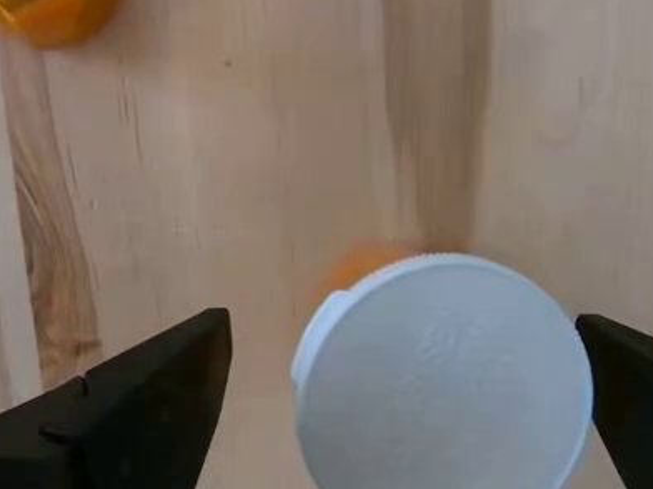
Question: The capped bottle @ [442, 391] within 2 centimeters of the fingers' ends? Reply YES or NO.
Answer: NO

